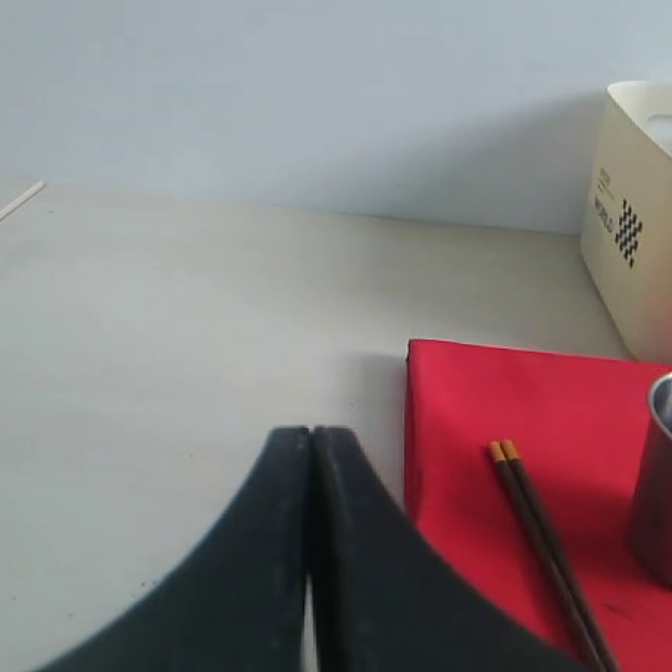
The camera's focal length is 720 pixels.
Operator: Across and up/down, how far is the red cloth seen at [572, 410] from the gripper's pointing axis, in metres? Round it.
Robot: 0.16 metres right, 0.15 metres down.
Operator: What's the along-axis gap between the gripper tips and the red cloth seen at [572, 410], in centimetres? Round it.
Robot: About 28 centimetres.
